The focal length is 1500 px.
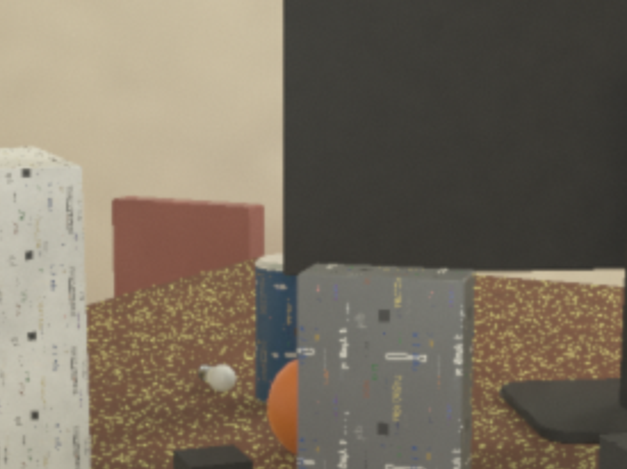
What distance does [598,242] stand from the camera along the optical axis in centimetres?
119.0

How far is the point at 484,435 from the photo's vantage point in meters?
1.15

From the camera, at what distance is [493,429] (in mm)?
1171

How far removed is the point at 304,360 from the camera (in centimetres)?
77.4

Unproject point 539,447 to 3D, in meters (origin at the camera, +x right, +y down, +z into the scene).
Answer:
(0.170, 0.161, 1.119)

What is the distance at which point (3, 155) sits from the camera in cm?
103.1

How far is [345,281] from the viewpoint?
0.76m

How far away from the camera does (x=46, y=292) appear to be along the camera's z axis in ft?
3.16

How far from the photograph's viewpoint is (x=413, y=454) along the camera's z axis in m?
0.77

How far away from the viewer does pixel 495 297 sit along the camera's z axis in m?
1.75

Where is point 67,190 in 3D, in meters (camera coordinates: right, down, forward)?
(-0.157, -0.028, 0.959)
